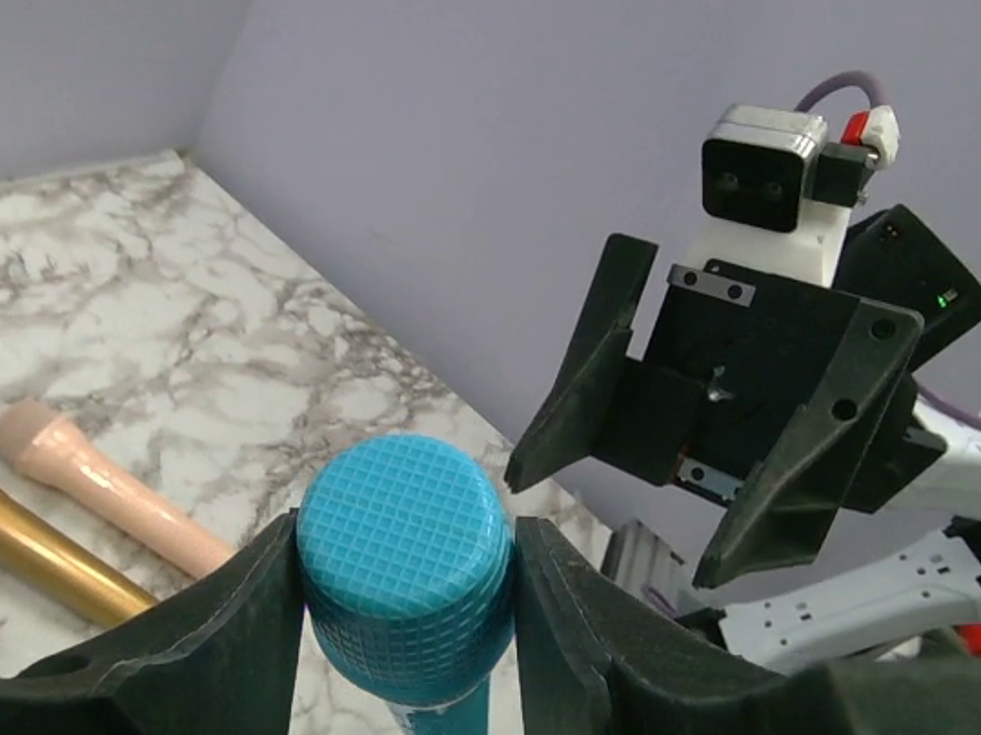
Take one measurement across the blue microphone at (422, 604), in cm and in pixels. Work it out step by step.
True size: about 3.5 cm
Opposite edges: (308, 604), (510, 604)
Size in pixels = 510 - 308 = 202 px
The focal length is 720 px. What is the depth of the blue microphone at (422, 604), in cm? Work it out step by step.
Distance = focal length * true size / size in pixels = 720 * 3.5 / 202 = 12.5 cm
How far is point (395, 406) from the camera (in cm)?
80.2
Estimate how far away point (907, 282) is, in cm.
31.5
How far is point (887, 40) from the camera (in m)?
0.62
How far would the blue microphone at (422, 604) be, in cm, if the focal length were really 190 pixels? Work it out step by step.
Distance = focal length * true size / size in pixels = 190 * 3.5 / 202 = 3.3 cm
